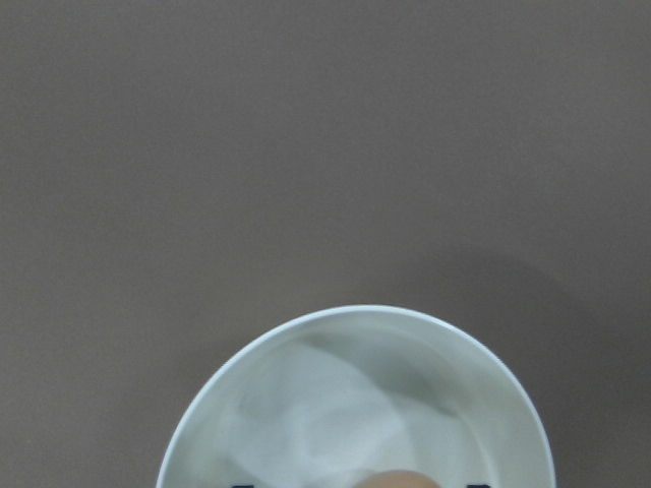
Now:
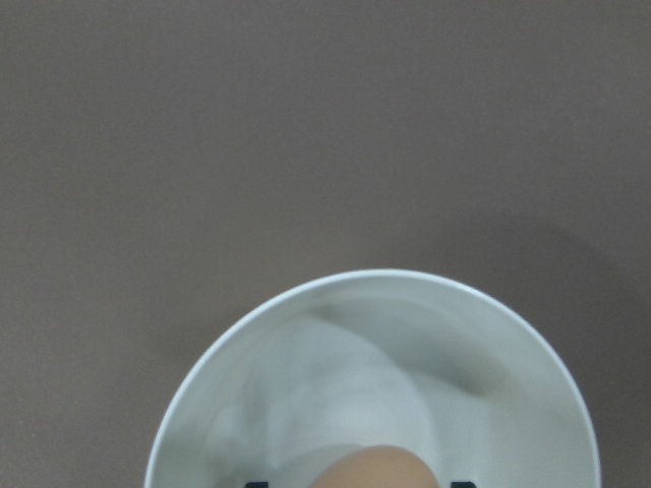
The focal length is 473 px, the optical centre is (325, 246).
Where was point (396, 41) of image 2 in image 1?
[379, 96]
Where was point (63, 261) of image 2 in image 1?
[75, 291]
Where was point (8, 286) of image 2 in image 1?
[24, 314]
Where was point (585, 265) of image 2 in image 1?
[547, 297]
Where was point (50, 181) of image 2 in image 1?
[65, 218]
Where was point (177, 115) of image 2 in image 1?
[183, 160]
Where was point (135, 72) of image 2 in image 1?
[145, 121]
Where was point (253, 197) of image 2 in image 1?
[250, 234]
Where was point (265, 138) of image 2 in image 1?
[262, 181]
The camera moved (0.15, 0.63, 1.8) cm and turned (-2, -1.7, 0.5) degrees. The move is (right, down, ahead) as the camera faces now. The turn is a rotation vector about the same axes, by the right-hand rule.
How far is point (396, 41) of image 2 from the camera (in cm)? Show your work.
In image 1: (379, 96)
Lens distortion: small
With the camera's turn undone = (379, 96) rotated by (2, 1.7, -0.5) degrees = (393, 76)
Shift in y = 76 − 41 = 35 px
Pixels from centre = 76 − 246 = -170 px
Depth = (focal length × move down − pixels from centre × move ahead) / shift = (473 × 0.63 − (-170) × 1.8) / 35 = (297.99 − (-306)) / 35 = 603.99 / 35 = 17.3 cm
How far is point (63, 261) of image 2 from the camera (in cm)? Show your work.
In image 1: (75, 291)
Lens distortion: small
With the camera's turn undone = (75, 291) rotated by (2, 1.7, -0.5) degrees = (94, 276)
Shift in x = 94 − 63 = 31 px
Pixels from centre = 94 − 325 = -231 px
Depth = (focal length × move right − pixels from centre × move ahead) / shift = (473 × 0.15 − (-231) × 1.8) / 31 = (70.95 − (-415.8)) / 31 = 486.75 / 31 = 15.7 cm
